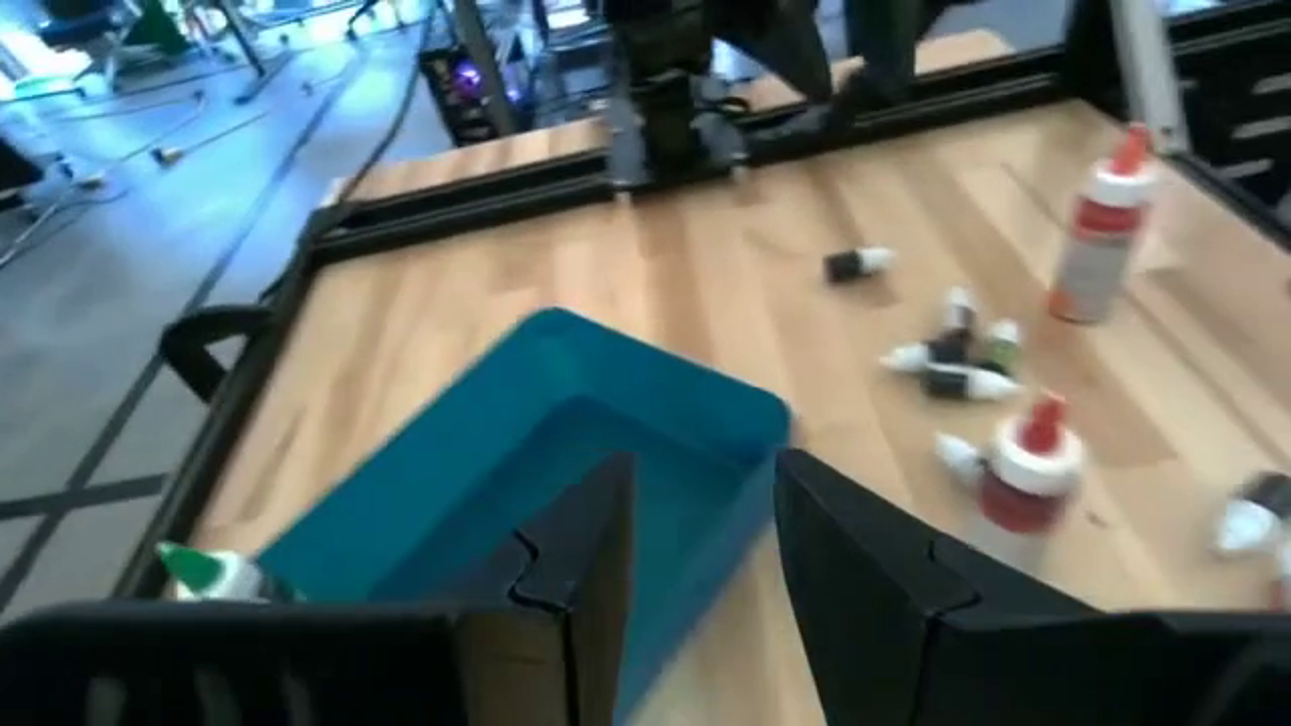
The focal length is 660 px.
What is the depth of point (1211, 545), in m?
0.294
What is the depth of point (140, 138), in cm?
359.0
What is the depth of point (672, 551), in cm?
34.6
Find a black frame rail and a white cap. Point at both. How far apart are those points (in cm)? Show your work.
Black frame rail: pixel (1019, 81), depth ≈ 57.6 cm
White cap: pixel (1247, 527), depth ≈ 28.2 cm
Difference across the image ≈ 33.2 cm
Depth difference = 57.6 - 28.2 = 29.4 cm
Distance = sqrt(difference across the image^2 + depth difference^2) = sqrt(33.2^2 + 29.4^2) = 44.3 cm
